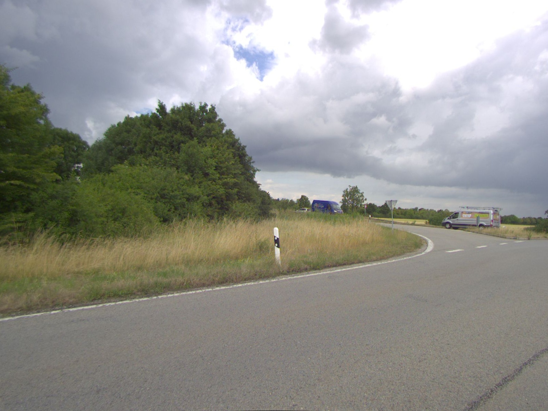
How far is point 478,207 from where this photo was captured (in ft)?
124

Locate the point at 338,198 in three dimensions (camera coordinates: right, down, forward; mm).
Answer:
(13009, -1357, 67929)

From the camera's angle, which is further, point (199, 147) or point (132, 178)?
point (199, 147)

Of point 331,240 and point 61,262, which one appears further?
point 331,240

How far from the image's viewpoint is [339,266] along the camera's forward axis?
29.1 feet

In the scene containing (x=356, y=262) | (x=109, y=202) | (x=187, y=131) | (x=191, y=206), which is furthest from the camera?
(x=187, y=131)

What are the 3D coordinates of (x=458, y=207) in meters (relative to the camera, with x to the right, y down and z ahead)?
(21.66, 0.27, 39.43)

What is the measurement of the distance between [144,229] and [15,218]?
165 inches

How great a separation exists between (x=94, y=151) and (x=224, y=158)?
1303 cm

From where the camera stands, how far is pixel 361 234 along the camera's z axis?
1673 cm

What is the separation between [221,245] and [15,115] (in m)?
7.62

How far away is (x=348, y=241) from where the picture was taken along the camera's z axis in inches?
582

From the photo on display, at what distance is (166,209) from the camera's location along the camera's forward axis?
18446 millimetres

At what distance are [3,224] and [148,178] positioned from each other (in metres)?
9.83

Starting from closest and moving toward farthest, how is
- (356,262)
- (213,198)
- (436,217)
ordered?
(356,262) < (213,198) < (436,217)

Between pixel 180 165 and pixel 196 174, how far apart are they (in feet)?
4.06

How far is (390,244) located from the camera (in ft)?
47.1

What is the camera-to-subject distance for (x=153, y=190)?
18.3 m

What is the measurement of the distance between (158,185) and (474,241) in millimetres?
16967

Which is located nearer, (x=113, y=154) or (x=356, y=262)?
(x=356, y=262)

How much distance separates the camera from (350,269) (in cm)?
846

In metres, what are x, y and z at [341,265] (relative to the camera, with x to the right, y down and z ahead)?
(1.80, 1.55, 8.99)

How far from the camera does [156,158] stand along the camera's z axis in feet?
79.0
